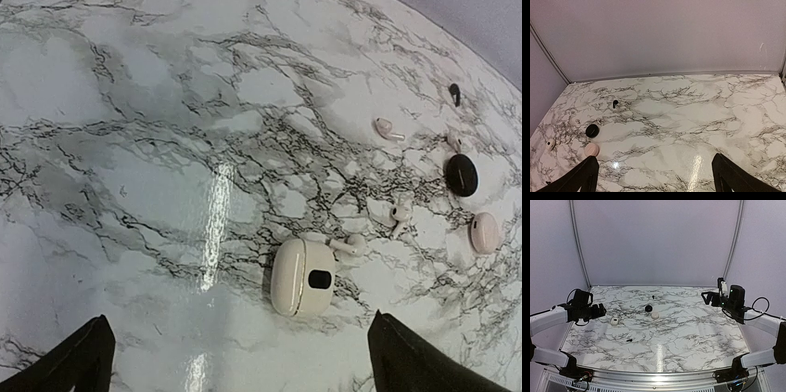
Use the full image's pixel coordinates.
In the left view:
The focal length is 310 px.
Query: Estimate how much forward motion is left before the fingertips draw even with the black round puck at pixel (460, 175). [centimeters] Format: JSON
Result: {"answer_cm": 19.4}
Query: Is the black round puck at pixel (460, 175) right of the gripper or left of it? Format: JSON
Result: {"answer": "right"}
